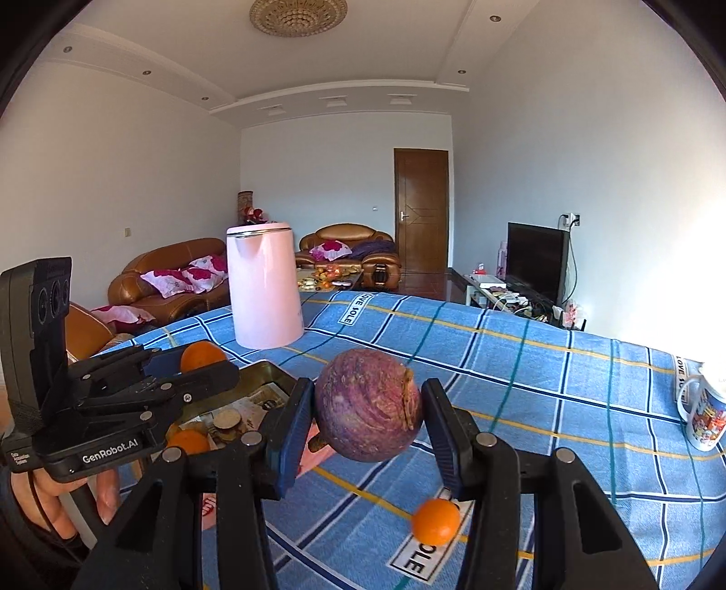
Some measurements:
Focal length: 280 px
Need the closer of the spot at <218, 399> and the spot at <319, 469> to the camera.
the spot at <319, 469>
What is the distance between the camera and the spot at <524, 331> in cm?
38.6 cm
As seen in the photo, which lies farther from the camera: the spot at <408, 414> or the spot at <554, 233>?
the spot at <554, 233>
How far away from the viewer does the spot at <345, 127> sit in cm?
373.7 cm
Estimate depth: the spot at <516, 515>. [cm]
4.4 cm
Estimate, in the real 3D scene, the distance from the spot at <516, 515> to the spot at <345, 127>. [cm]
477.6 cm
